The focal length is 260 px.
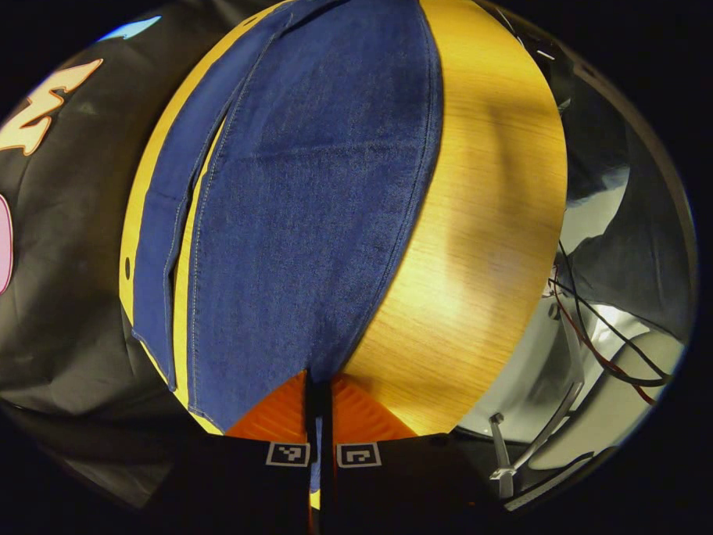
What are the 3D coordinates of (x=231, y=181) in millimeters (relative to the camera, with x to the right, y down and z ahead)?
(-93, -77, 165)

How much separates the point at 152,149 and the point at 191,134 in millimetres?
274

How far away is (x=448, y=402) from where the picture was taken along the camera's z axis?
0.097m

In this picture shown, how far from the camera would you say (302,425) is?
7.8 cm

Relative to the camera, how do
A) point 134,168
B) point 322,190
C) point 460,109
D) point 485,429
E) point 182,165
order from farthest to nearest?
point 485,429
point 134,168
point 182,165
point 322,190
point 460,109

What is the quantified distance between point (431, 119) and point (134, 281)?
19.31 inches

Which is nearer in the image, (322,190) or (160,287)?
(322,190)

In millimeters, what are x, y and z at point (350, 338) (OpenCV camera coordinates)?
(-2, 40, 119)

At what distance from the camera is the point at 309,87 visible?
0.131m

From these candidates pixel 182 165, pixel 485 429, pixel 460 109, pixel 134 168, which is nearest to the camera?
pixel 460 109

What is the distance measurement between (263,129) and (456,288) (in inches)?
6.85

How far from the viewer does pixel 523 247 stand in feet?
0.275

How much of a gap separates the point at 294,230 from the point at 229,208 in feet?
0.233

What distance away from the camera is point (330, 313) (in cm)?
12.4

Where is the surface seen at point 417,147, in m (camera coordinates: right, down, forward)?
(0.030, -0.062, 0.101)

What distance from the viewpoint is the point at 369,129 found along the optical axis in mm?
113

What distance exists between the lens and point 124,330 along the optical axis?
1.563ft

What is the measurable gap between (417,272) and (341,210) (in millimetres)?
51

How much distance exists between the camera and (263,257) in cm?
14.7

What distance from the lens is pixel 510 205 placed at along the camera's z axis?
0.086 metres

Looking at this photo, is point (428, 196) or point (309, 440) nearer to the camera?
point (309, 440)

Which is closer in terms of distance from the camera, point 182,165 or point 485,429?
point 182,165

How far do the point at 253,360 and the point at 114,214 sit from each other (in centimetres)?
63.1
